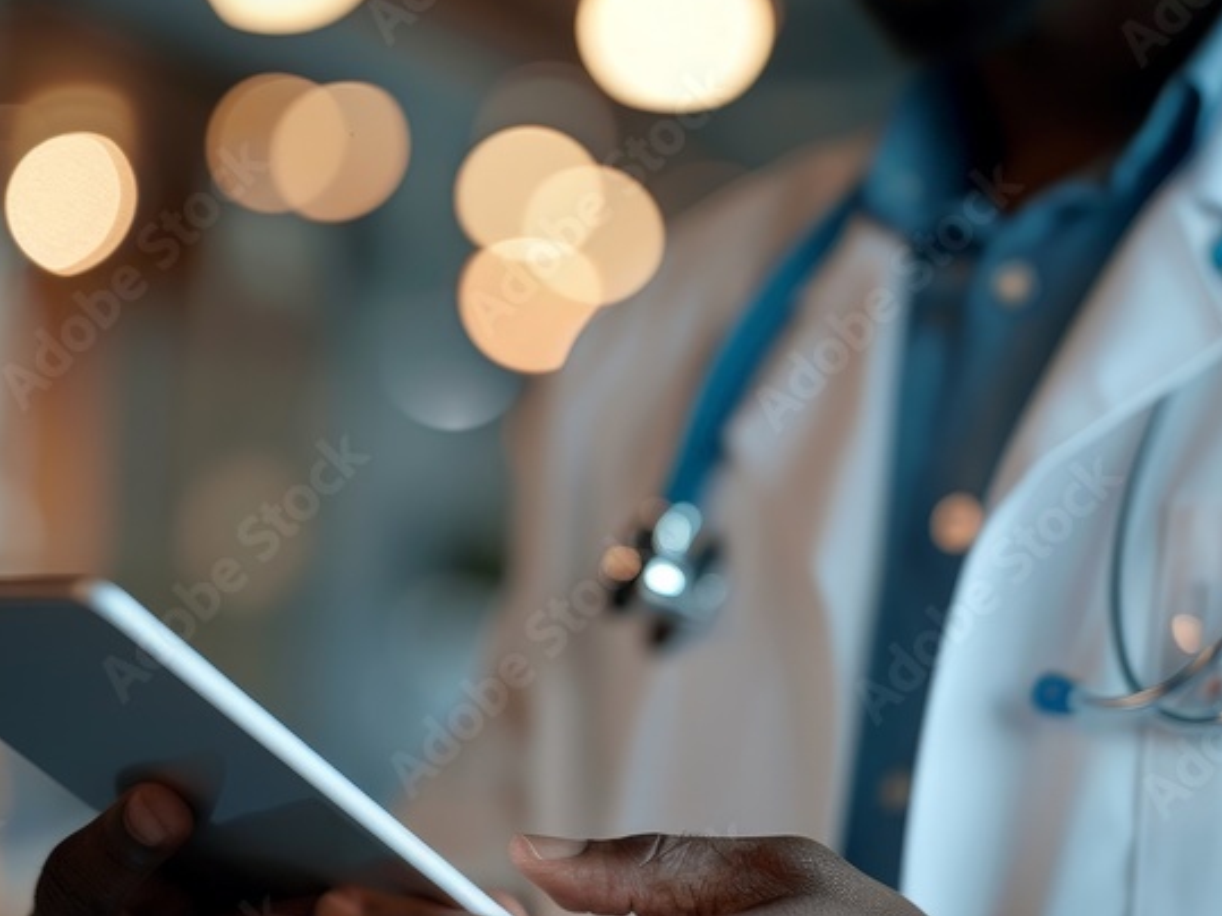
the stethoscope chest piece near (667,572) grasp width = 4.1 cm.
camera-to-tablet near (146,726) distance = 58.0 cm.
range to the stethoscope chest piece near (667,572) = 86.7 cm.
